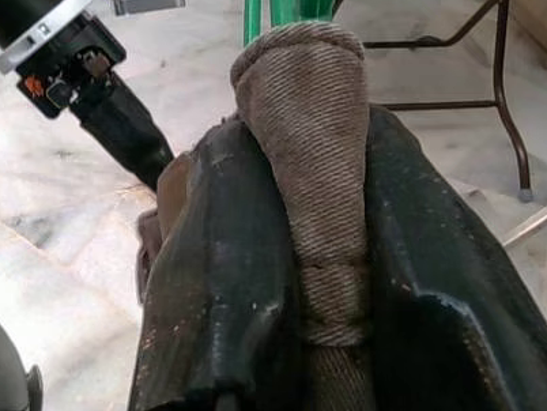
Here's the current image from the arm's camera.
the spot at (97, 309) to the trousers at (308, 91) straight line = 92.8 centimeters
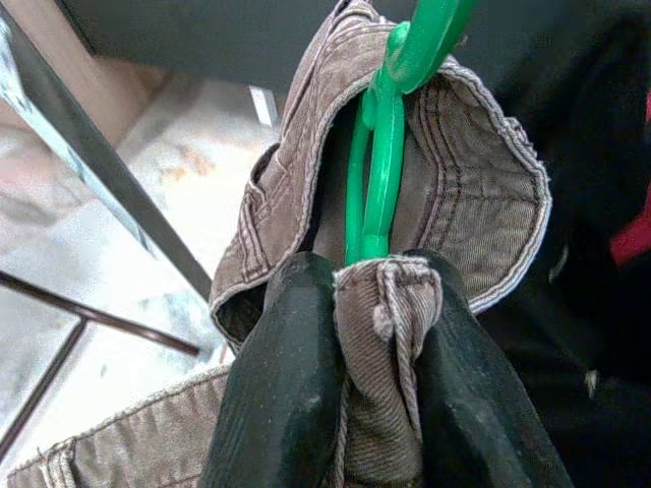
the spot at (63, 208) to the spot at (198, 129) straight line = 36.1 centimeters
